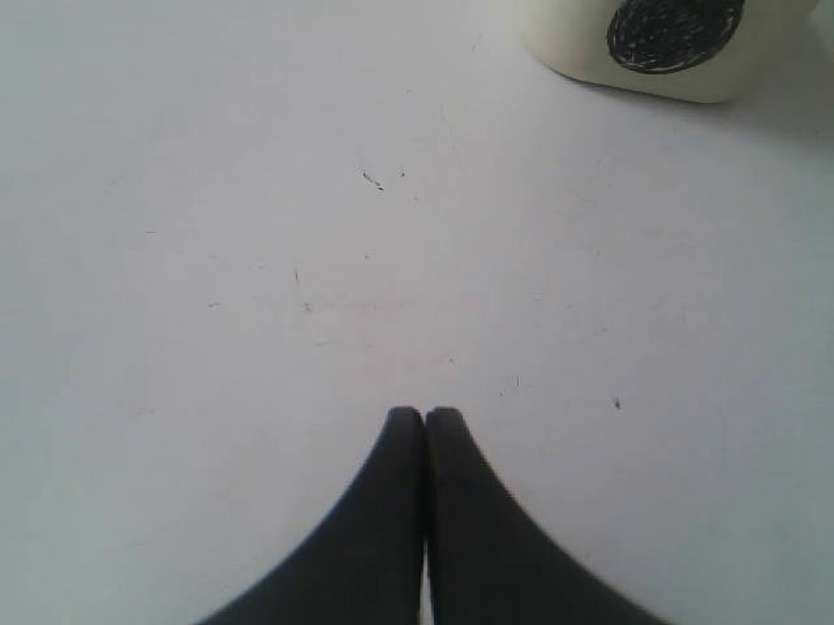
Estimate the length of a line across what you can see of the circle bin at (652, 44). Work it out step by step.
Actual size ≈ 16.0 cm
Edge pixels: (532, 51), (778, 51)
Size in pixels = 778 - 532 = 246 px
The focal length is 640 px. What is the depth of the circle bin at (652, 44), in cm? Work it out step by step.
Distance = focal length × actual size / size in pixels = 640 × 16.0 / 246 = 41.6 cm
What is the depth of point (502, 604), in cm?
6.1
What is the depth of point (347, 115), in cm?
37.6
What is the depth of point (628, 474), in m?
0.261
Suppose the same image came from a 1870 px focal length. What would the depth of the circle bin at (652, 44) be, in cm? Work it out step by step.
Distance = focal length × actual size / size in pixels = 1870 × 16.0 / 246 = 121.6 cm
